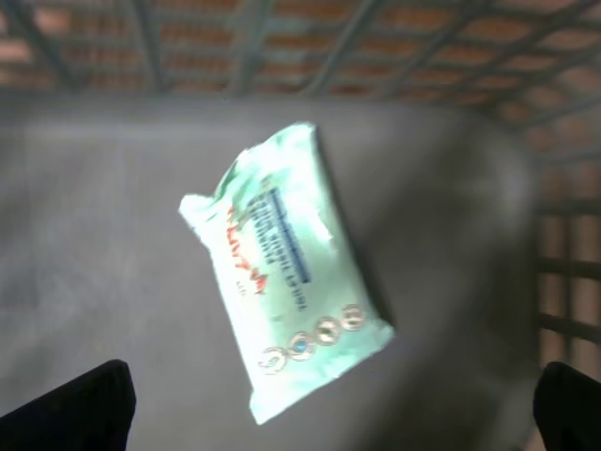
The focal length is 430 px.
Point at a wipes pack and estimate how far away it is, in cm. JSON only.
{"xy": [285, 268], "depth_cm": 22.1}
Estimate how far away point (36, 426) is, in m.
0.07
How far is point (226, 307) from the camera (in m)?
0.22
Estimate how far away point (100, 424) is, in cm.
8.7
